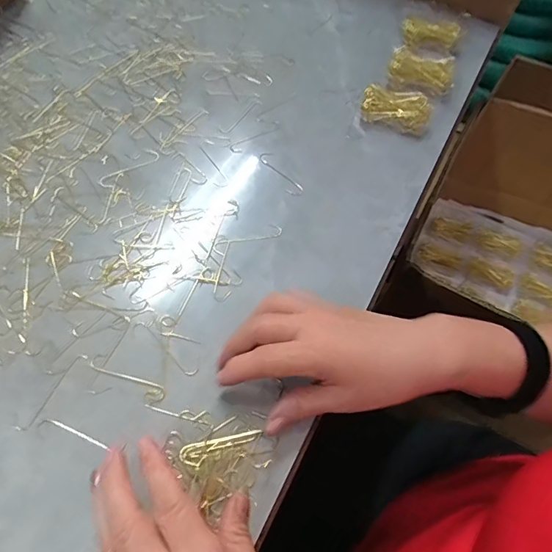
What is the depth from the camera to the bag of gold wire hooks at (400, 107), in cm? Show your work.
Opposite edges: (362, 101), (430, 117)
Physical size parallel to the image plane ≈ 7.2 cm
Size in pixels = √((430 − 362)² + (117 − 101)²) = 70 px
Focal length ≈ 450 px
Depth = focal length × physical size ÷ size in pixels = 450 × 7.2 ÷ 70 = 46.3 cm
